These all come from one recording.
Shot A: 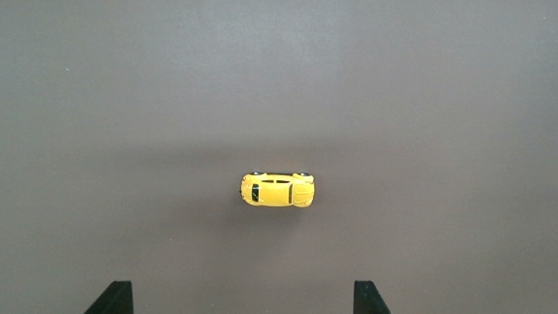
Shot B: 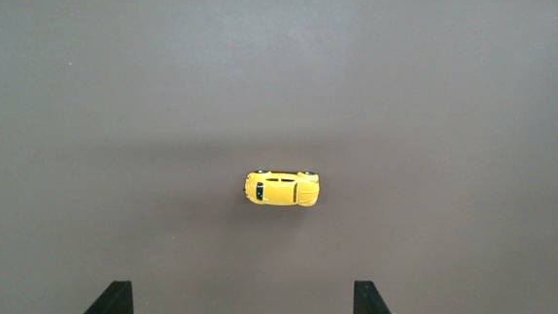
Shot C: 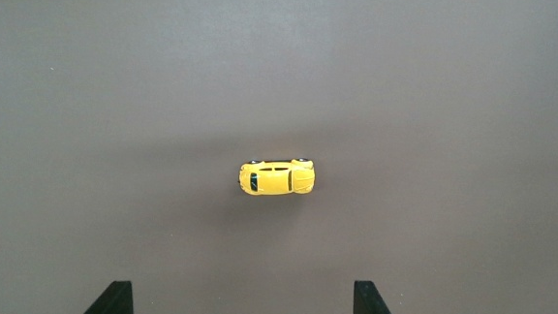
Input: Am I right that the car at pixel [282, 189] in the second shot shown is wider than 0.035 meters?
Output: yes
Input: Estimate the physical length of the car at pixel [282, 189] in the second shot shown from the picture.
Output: 0.105 meters
